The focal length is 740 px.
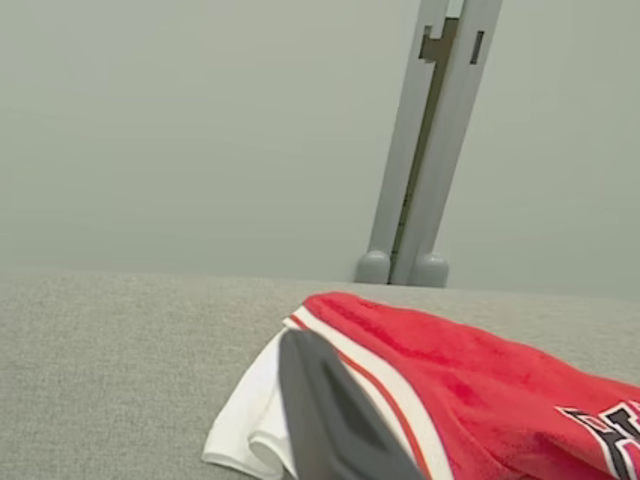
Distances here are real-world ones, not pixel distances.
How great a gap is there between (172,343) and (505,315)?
0.774 feet

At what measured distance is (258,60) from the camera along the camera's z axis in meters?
0.831

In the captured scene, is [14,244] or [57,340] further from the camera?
[14,244]

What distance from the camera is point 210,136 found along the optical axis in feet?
2.785

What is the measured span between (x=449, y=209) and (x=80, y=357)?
634 mm

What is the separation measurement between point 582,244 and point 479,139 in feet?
0.648

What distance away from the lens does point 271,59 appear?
83.5cm

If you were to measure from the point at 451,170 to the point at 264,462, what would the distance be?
0.654m

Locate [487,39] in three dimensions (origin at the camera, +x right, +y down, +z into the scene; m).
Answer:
(0.168, -0.211, 0.879)

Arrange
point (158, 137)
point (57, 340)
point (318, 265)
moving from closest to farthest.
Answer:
point (57, 340), point (158, 137), point (318, 265)

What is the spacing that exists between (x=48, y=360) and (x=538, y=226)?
725 mm

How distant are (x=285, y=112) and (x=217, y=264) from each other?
195 mm

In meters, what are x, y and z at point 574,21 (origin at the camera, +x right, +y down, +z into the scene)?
(0.255, -0.227, 0.891)

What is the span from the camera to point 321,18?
32.71 inches

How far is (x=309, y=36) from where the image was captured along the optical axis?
83.5cm

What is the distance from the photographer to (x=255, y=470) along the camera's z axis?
1.056ft

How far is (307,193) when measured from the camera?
905 mm

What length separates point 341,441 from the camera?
0.086 metres

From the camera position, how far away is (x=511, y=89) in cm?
90.7

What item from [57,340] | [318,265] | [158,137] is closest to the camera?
[57,340]

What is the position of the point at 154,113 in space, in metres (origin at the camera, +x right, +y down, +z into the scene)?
(-0.183, -0.144, 0.824)

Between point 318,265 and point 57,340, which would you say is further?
point 318,265
